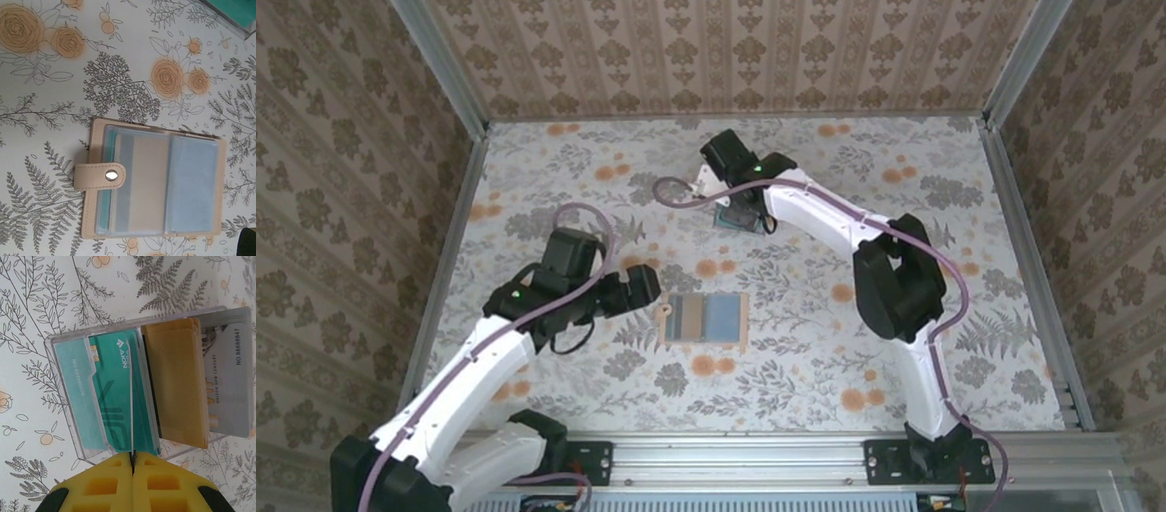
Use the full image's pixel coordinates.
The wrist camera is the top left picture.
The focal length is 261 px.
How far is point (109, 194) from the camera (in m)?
0.227
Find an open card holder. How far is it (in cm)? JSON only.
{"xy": [154, 179], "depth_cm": 24.3}
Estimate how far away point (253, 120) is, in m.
0.318
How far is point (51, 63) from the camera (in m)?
0.214
